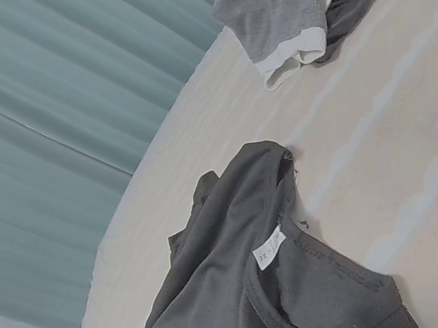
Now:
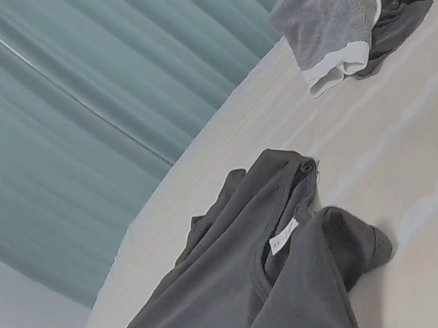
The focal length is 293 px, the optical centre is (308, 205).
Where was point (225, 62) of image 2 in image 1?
[172, 62]
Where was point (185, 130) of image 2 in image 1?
[140, 137]
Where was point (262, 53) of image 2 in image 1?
[207, 46]
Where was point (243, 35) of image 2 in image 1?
[188, 33]
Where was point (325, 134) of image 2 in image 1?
[292, 130]
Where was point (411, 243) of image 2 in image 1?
[409, 245]
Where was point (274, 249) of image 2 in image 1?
[262, 263]
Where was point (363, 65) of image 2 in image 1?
[321, 52]
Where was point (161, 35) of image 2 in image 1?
[100, 43]
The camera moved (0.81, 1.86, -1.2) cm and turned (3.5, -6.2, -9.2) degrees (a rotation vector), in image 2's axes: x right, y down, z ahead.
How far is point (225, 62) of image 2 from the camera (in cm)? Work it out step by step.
In image 1: (172, 62)
Lens distortion: too large to triangulate
Depth ≈ 140.9 cm
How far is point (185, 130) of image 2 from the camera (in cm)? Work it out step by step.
In image 1: (140, 137)
Lens distortion: too large to triangulate
Depth ≈ 155.9 cm
